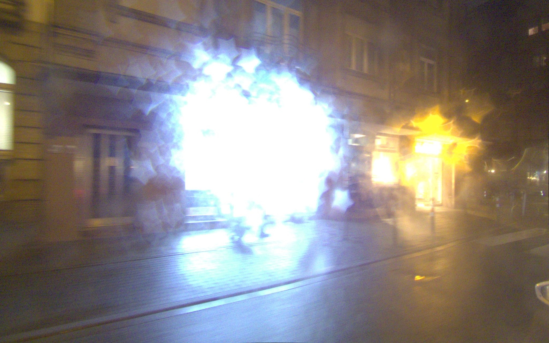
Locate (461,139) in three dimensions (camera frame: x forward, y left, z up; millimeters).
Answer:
(12898, -8485, 1488)

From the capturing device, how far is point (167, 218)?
22.5 feet

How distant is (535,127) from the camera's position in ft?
92.2

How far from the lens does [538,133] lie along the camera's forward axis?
28.0 meters

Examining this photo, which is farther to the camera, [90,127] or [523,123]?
[523,123]

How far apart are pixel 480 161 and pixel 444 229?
1023 inches

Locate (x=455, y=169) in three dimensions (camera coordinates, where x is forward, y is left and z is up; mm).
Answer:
(13299, -8465, 182)

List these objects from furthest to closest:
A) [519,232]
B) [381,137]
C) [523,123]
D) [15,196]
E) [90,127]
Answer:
[523,123] → [381,137] → [519,232] → [90,127] → [15,196]

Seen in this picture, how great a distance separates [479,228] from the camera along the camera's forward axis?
25.9 ft

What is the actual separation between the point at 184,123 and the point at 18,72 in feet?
10.7

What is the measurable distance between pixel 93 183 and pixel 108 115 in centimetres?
154

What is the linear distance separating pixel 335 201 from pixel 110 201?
663cm

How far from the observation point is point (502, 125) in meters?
30.5

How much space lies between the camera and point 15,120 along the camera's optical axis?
5535 millimetres

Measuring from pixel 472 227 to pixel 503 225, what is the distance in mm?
1381

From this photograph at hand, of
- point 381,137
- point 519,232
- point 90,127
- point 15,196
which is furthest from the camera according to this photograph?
point 381,137

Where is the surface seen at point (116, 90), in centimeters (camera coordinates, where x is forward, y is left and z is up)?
(590, 335, 167)

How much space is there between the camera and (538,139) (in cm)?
2773

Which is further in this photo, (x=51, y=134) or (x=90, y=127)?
(x=90, y=127)

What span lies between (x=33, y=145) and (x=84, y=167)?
3.18ft

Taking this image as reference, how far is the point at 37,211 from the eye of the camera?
5.69m

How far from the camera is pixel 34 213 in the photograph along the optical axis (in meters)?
5.65

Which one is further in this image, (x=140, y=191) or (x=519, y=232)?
(x=519, y=232)
